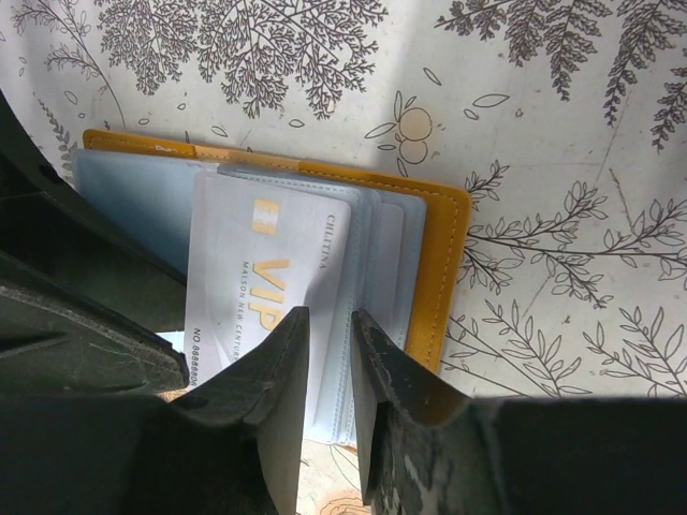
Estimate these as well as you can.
Checking: how far is the spot at 316,133 from my camera right now?
around 15 centimeters

Could you estimate how far the spot at 425,171 is from the camera?
around 14 centimeters

Is the spot at 499,344 located more distant from the camera compared to the spot at 598,23? (Y/N)
Y

Could you estimate how far the spot at 684,60 is from the camera?
around 11 centimeters

How far back from the lens is the spot at 494,44?
around 13 centimeters

